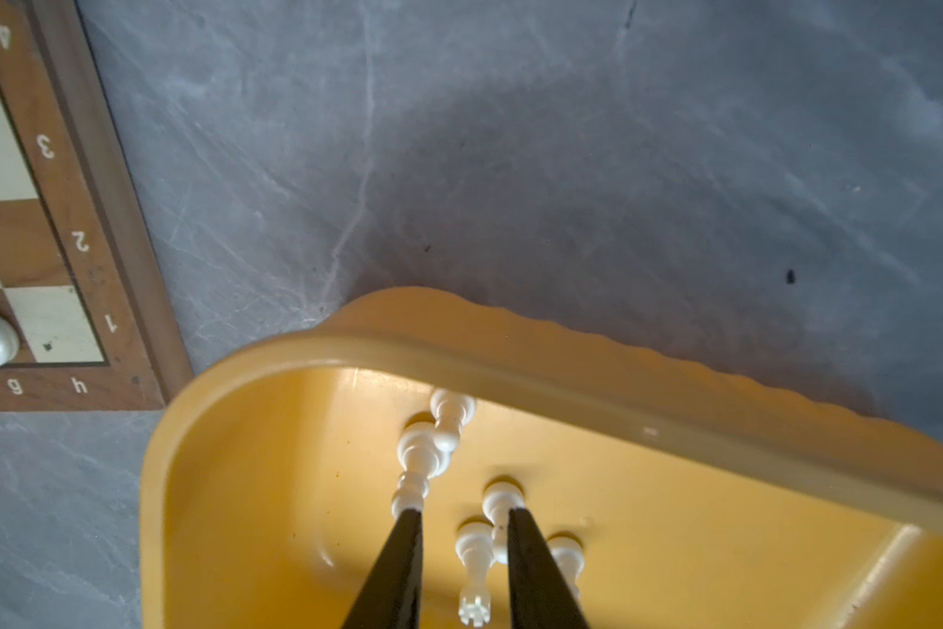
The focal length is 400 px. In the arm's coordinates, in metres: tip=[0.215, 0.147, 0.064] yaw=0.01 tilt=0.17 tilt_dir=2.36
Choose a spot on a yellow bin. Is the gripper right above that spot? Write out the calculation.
Yellow bin: pixel (790, 533)
Spot straight below the gripper: (474, 408)
Gap right in the image ≈ 0.117 m
Gap up in the image ≈ -0.047 m
Image right, in the arm's axes = (cos(yaw), sin(yaw)) = (cos(0.01), sin(0.01)) = (1.000, 0.010)
Image up, in the arm's axes = (-sin(yaw), cos(yaw)) = (-0.010, 1.000)
Move = gap right × image right + gap up × image up = 0.117 × (1.000, 0.010) + (-0.047) × (-0.010, 1.000) = (0.117, -0.046) m
New position = tip + move = (0.215, 0.147) + (0.117, -0.046) = (0.332, 0.101) m
Distance to move = √(0.117² + (-0.046)²) = 0.126 m
Lined up (within 0.02 m)? 0.126 ≥ 0.02, so no
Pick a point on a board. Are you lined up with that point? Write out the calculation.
Board: pixel (24, 229)
Spot straight below the gripper: (474, 408)
Gap right in the image ≈ -0.135 m
Gap up in the image ≈ 0.057 m
Image right, in the arm's axes = (cos(yaw), sin(yaw)) = (cos(0.01), sin(0.01)) = (1.000, 0.010)
Image up, in the arm's axes = (-sin(yaw), cos(yaw)) = (-0.010, 1.000)
Move = gap right × image right + gap up × image up = -0.135 × (1.000, 0.010) + 0.057 × (-0.010, 1.000) = (-0.136, 0.056) m
New position = tip + move = (0.215, 0.147) + (-0.136, 0.056) = (0.079, 0.203) m
Distance to move = √((-0.136)² + 0.056²) = 0.147 m
Lined up (within 0.02 m)? 0.147 ≥ 0.02, so no
